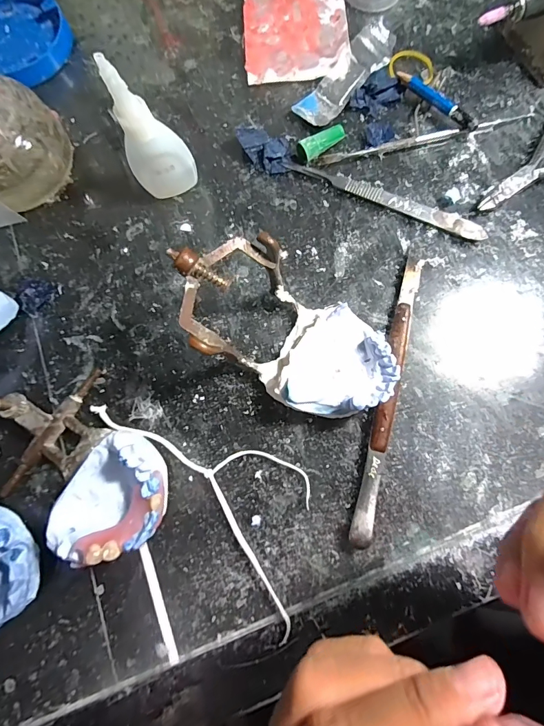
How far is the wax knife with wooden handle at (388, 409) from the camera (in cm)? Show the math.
Opposite edges: (411, 256), (357, 549)
True span ~ 16.8 cm
Apparent span = sqrt((411 - 357)**2 + (549 - 256)**2) = 298 px
Focal length ~ 380 px
Distance from the camera = focal length * true span / apparent span = 380 * 16.8 / 298 = 21.4 cm
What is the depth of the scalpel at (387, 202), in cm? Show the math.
Opposite edges: (289, 161), (487, 239)
True span ~ 13.7 cm
Apparent span = sqrt((487 - 289)**2 + (239 - 161)**2) = 213 px
Distance from the camera = focal length * true span / apparent span = 380 * 13.7 / 213 = 24.4 cm
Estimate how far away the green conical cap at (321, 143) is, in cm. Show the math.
Opposite edges: (297, 154), (345, 132)
True span ~ 3.4 cm
Apparent span = sqrt((345 - 297)**2 + (154 - 132)**2) = 53 px
Distance from the camera = focal length * true span / apparent span = 380 * 3.4 / 53 = 24.4 cm
